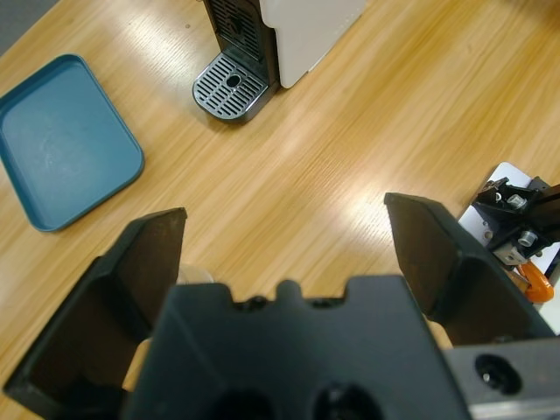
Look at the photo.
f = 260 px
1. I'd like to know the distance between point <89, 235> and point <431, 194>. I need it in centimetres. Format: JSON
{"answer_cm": 44.1}
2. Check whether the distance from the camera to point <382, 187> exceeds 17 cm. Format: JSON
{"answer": true}
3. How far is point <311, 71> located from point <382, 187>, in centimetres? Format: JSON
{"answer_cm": 19.2}
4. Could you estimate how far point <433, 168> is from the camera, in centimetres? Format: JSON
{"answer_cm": 33.0}
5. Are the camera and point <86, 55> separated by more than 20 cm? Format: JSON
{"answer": true}
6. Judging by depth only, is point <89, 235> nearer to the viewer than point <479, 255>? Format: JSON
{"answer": false}
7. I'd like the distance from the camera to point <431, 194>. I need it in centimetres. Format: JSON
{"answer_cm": 32.4}
